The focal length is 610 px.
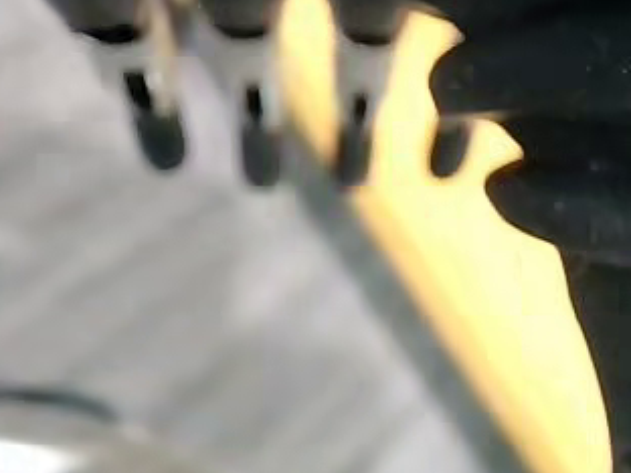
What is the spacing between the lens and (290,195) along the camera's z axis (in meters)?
0.657

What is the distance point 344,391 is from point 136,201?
0.286 m

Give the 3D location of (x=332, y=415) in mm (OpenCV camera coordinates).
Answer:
(20, 186, 618)

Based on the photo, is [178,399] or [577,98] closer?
[577,98]

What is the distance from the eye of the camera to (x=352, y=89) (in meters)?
0.146

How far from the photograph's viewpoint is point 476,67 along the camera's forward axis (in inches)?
2.85

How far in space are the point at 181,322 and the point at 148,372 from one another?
57 millimetres

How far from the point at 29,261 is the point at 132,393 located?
0.151m

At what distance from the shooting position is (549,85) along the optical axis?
64 millimetres

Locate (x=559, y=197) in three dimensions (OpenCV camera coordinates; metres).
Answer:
(0.027, -0.004, 0.071)

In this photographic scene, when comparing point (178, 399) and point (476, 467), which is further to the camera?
point (476, 467)

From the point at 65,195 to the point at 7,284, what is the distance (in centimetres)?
9.7

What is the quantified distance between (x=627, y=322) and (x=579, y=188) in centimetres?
1.6

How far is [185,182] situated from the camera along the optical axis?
2.015 ft

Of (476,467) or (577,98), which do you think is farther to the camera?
(476,467)

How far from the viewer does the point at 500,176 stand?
3.15 inches

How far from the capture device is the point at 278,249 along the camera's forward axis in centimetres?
63.7

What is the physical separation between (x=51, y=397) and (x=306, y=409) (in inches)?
9.62

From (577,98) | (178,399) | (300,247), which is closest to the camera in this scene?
(577,98)

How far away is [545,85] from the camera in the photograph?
65 millimetres

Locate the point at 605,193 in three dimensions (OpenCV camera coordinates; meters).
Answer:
(0.030, -0.004, 0.066)

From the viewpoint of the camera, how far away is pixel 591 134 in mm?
67

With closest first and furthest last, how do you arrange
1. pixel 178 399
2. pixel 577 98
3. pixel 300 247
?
pixel 577 98 → pixel 178 399 → pixel 300 247
